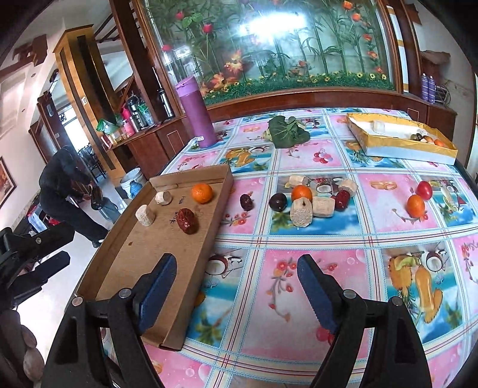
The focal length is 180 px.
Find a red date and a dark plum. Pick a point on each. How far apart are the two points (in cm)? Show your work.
Red date: pixel (187, 221), depth ≈ 26.3 cm
Dark plum: pixel (278, 201), depth ≈ 25.3 cm
Offset across the image ≈ 13.4 cm
Depth offset = 26.3 − 25.3 = 1.0 cm
Distance = √(offset across the image² + depth offset²) = √(13.4² + 1.0²) = 13.4 cm
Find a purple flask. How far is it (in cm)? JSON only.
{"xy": [196, 112], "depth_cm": 46.5}
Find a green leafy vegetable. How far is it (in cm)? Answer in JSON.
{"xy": [288, 132], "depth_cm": 39.6}
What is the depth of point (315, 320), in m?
0.140
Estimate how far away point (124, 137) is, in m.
1.519
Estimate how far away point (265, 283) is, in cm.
18.7
